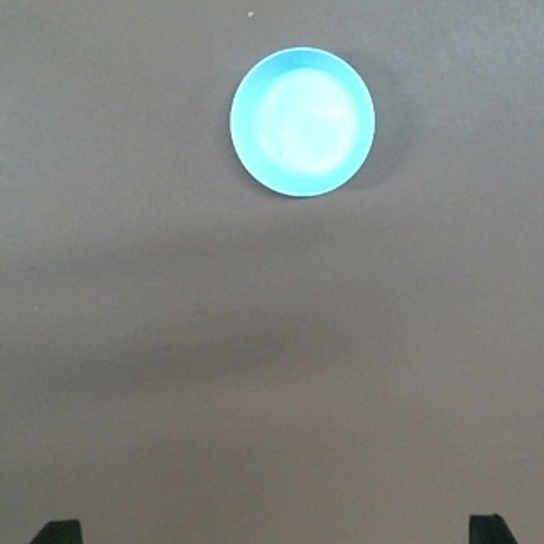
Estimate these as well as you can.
To fit around the blue bowl, the fingers should spread 12.1 centimeters.
The camera's distance to the blue bowl comes out to 57.2 centimeters.
